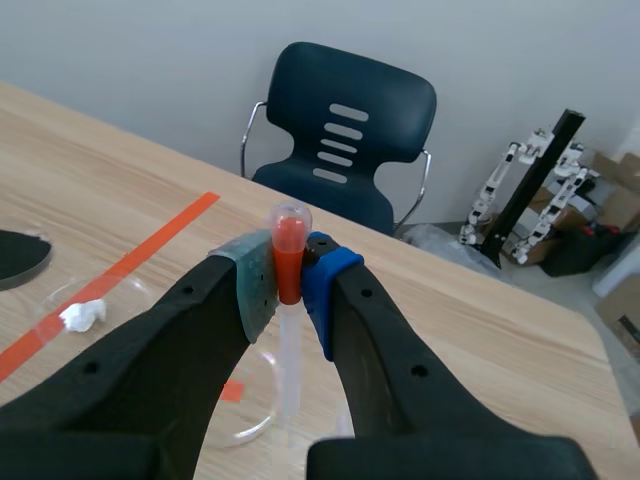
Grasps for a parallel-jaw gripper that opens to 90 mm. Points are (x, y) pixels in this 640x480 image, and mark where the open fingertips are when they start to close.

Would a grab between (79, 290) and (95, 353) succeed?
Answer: Yes

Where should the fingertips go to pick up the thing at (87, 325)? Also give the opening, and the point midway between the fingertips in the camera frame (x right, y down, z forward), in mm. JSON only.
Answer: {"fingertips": [[81, 300], [93, 341]], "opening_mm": 48, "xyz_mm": [-206, 71, 334]}

